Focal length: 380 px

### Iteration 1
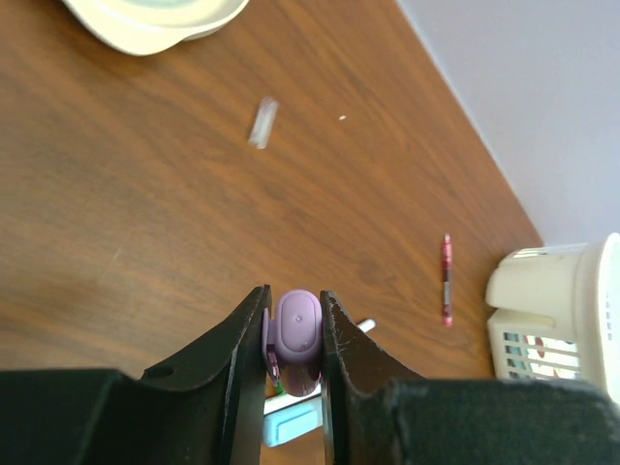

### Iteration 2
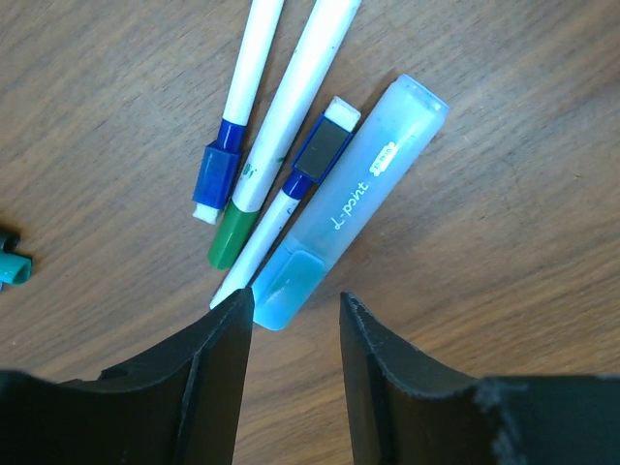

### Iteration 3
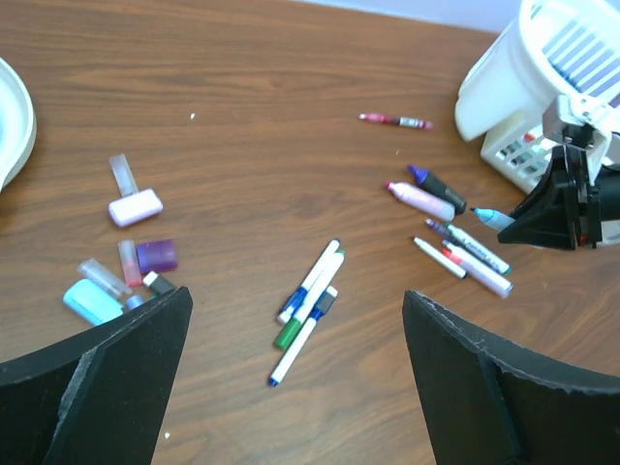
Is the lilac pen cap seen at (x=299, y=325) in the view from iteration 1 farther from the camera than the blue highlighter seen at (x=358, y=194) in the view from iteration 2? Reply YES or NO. NO
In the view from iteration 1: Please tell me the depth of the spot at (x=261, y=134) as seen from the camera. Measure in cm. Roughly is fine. approximately 30 cm
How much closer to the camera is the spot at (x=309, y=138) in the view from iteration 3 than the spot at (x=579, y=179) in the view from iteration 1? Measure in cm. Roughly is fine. 21 cm
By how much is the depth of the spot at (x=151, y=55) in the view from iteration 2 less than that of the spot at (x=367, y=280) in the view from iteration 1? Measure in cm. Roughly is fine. 26 cm
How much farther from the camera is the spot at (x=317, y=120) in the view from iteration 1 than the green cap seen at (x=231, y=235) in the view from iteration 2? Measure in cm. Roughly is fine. 20 cm
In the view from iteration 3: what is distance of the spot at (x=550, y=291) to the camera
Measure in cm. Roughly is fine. approximately 53 cm
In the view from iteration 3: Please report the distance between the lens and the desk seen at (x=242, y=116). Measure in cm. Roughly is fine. approximately 43 cm
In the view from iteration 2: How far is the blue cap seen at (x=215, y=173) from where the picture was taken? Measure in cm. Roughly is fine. approximately 14 cm
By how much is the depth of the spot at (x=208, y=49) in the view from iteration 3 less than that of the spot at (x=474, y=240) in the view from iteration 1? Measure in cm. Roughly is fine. 14 cm
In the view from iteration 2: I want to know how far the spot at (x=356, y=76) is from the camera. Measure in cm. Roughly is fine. approximately 14 cm
